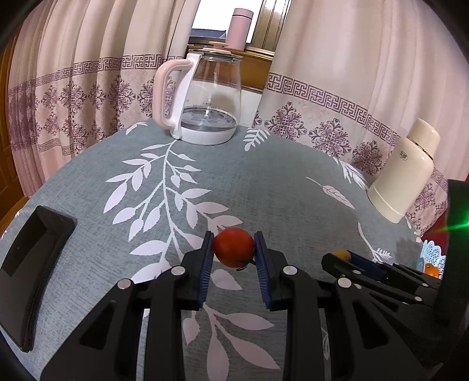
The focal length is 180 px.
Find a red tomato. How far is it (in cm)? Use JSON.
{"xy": [233, 245], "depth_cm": 10.6}
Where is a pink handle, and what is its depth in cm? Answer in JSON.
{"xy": [163, 72], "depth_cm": 22.5}
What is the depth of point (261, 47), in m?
0.50
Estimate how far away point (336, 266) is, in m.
0.14
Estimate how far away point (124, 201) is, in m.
0.18
